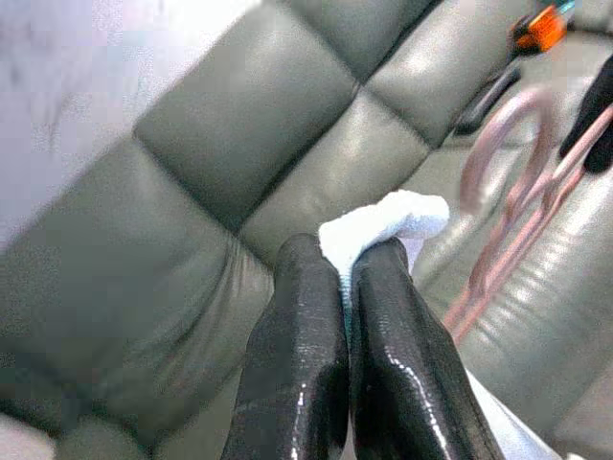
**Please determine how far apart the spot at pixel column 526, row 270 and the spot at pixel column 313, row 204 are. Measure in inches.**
about 20.2 inches

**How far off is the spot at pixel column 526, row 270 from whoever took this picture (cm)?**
about 61.2 centimeters

